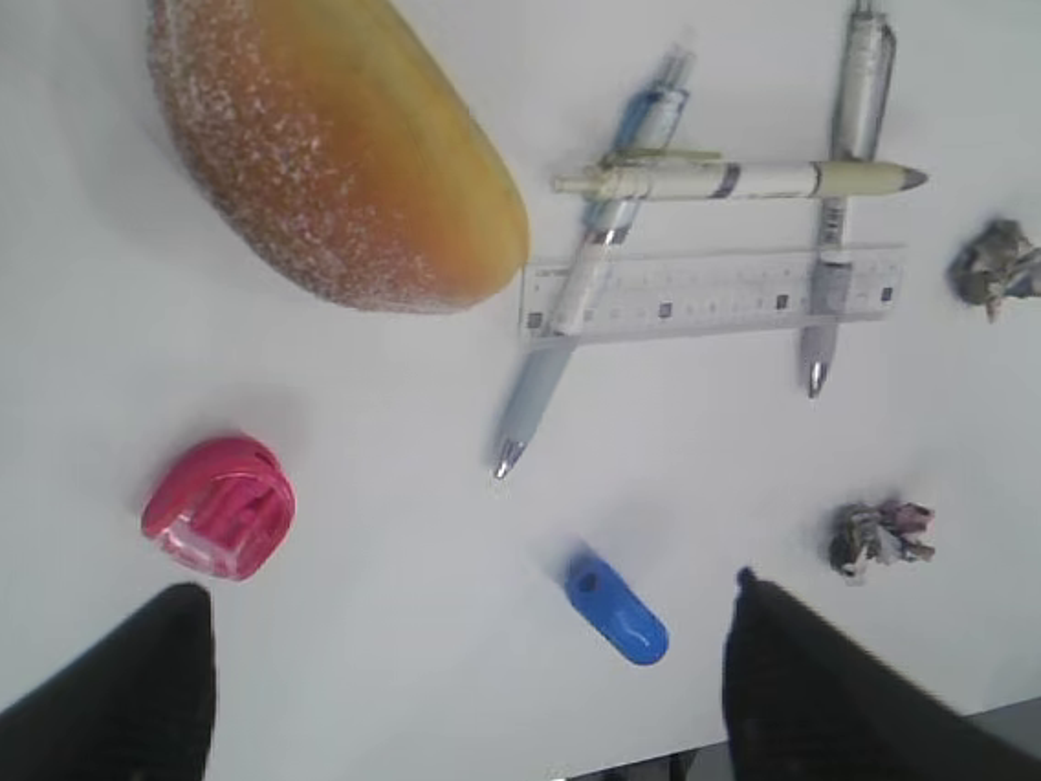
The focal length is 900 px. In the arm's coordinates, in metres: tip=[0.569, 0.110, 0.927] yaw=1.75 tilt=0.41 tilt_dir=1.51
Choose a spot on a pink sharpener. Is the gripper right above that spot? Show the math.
Pink sharpener: at (220, 514)
Where the gripper would land: (243, 284)
Error right in the image ≈ -0.016 m
Error up in the image ≈ -0.062 m
Image right, in the arm's axes = (cos(yaw), sin(yaw)) = (cos(1.75), sin(1.75)) = (-0.178, 0.984)
Image up, in the arm's axes = (-sin(yaw), cos(yaw)) = (-0.984, -0.178)
Move = error right × image right + error up × image up = -0.016 × (-0.178, 0.984) + (-0.062) × (-0.984, -0.178) = (0.064, -0.005) m
New position = tip + move = (0.569, 0.110) + (0.064, -0.005) = (0.633, 0.105) m
Length of the move = √(0.064² + (-0.005)²) = 0.064 m
Lined up (within 0.02 m)? 0.064 ≥ 0.02, so no
